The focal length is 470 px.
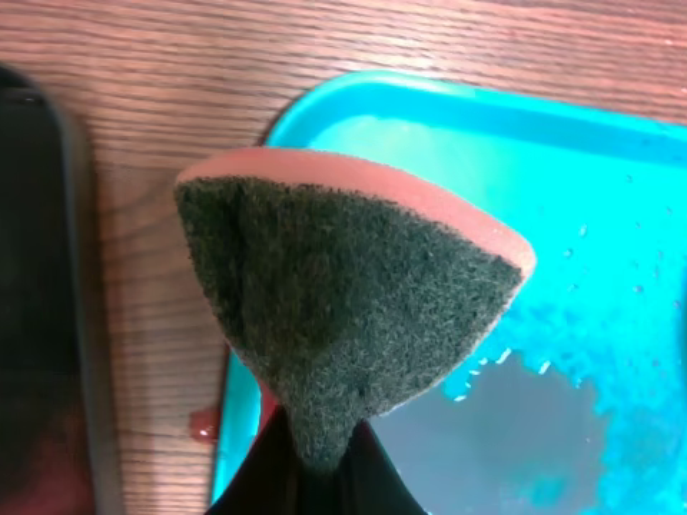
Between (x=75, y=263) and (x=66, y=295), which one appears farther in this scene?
(x=66, y=295)

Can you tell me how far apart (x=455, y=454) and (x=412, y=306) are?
7.81 inches

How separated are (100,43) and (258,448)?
0.183 metres

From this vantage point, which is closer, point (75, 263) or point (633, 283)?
point (75, 263)

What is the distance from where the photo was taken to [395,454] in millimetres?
236

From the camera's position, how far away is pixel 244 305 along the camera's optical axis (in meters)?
0.076

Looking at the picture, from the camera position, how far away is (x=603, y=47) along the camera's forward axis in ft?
0.701

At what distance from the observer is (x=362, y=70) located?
0.656ft

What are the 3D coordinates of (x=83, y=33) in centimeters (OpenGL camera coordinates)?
(-10.5, 9.1, -18.1)

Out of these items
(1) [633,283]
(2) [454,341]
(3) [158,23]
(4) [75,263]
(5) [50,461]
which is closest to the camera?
(2) [454,341]

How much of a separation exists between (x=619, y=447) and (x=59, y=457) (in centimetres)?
28.5

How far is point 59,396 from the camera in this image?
0.675ft

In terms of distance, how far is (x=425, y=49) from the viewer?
20.2 cm

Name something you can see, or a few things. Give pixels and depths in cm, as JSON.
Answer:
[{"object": "sponge", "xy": [344, 286], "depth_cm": 7.1}]

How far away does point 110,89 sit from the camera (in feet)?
0.612

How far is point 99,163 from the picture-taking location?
19.1 centimetres

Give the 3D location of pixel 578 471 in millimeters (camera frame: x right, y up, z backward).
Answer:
(126, -115, -253)

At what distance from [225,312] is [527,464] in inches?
9.01
